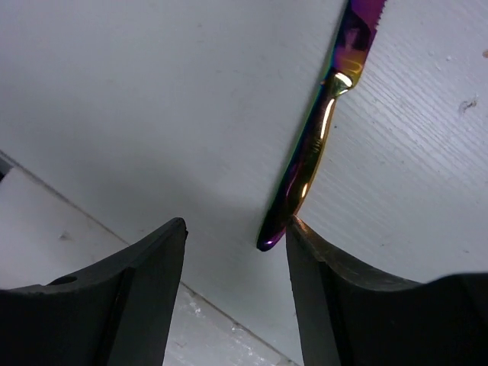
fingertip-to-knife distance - 12 cm.
